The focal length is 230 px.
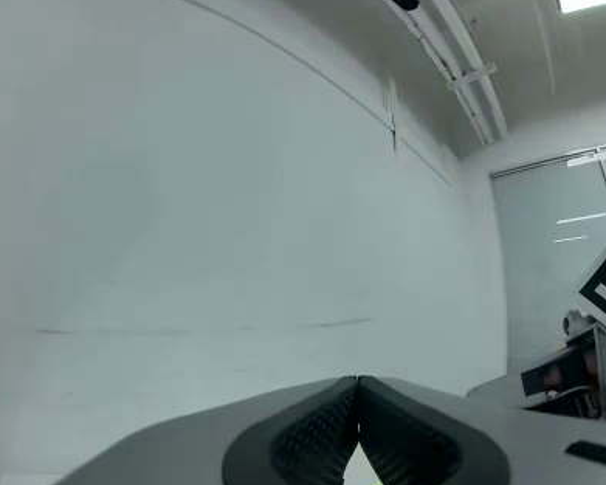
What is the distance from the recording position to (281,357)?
628 millimetres

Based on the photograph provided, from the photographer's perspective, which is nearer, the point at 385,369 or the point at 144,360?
the point at 144,360

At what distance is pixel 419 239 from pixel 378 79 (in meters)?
0.959

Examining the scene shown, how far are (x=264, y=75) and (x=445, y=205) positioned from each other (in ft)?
4.519

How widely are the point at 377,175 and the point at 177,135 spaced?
31.18 inches

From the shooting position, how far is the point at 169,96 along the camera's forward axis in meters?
0.546

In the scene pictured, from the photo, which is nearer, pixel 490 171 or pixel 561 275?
pixel 561 275

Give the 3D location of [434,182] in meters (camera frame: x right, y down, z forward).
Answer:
(0.868, -0.429, 1.397)

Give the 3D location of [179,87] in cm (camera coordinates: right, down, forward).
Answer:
(-34.5, -41.1, 56.0)

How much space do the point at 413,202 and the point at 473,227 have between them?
1111mm

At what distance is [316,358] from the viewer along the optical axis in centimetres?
69.3

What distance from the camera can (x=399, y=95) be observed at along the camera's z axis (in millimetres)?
1292

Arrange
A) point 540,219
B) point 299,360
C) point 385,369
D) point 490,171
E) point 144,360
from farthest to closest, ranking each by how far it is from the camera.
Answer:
point 490,171 > point 540,219 > point 385,369 > point 299,360 > point 144,360

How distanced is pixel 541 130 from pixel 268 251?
252.9 centimetres

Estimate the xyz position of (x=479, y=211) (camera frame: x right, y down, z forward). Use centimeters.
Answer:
(158.2, -31.9, 174.4)

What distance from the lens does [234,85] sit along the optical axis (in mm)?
657

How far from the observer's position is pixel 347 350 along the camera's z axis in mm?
767

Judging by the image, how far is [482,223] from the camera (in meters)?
1.690

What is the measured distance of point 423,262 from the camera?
3.785 feet

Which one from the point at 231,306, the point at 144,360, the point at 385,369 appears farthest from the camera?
the point at 385,369

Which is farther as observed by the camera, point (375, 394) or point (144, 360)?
point (144, 360)

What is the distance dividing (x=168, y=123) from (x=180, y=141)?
59 mm

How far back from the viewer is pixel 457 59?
115.4 centimetres
